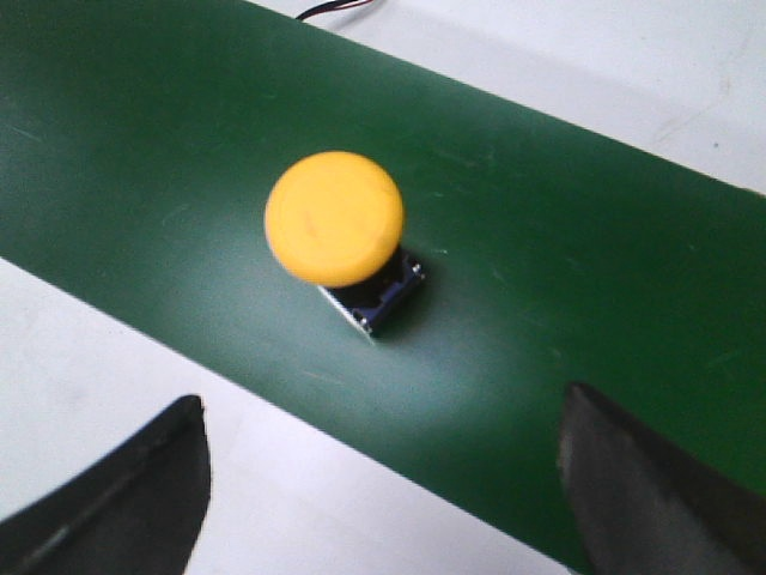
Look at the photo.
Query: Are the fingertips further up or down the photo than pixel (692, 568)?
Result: up
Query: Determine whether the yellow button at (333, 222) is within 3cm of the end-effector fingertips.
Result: no
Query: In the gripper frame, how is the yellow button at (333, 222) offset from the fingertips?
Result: left: 1.3cm, up: 3.3cm and forward: 3.9cm
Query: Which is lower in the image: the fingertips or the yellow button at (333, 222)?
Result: the fingertips
